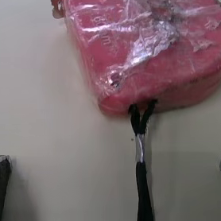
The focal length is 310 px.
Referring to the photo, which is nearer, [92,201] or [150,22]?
[92,201]

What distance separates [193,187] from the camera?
0.097 metres

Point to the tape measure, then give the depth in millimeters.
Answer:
[152,30], 111 millimeters

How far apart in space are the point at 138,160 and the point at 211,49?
0.146 feet

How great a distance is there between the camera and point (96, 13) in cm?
11.7

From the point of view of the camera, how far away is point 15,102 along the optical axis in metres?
0.111

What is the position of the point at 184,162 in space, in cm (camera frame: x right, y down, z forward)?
(2.4, 1.7, 10.1)

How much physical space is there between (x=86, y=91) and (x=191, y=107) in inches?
1.51

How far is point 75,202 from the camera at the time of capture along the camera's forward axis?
0.300ft

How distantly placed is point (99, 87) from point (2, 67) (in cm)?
4.2

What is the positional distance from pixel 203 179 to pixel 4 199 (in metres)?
0.062

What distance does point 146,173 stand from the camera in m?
0.098

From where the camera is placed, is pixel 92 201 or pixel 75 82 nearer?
pixel 92 201

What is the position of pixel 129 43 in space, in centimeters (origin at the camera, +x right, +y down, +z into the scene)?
(0.6, -2.2, 10.8)

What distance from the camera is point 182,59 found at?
0.106 metres

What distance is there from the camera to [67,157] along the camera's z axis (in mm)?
100

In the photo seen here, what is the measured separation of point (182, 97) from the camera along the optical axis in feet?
0.359

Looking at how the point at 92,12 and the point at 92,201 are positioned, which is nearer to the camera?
the point at 92,201
